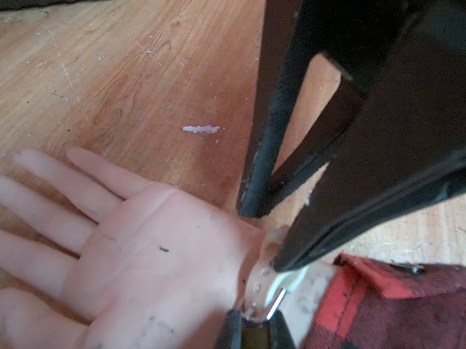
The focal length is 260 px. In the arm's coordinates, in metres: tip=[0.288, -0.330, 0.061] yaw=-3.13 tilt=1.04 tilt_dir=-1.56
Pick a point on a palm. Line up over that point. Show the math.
Palm: at (183, 266)
Spot straight below the gripper: (254, 322)
Offset right in the picture ≈ -0.031 m
Offset up in the picture ≈ 0.021 m
Picture right, in the arm's axes = (cos(yaw), sin(yaw)) = (cos(-3.13), sin(-3.13)) = (-1.000, -0.012)
Picture up, in the arm's axes = (-sin(yaw), cos(yaw)) = (0.012, -1.000)
Move = offset right × picture right + offset up × picture up = -0.031 × (-1.000, -0.012) + 0.021 × (0.012, -1.000) = (0.031, -0.021) m
Goal = tip + move = (0.288, -0.330) + (0.031, -0.021) = (0.319, -0.351) m
Length of the move = √(0.031² + (-0.021)²) = 0.037 m
Lined up before moving (within 0.02 m)? 0.037 ≥ 0.02, so no
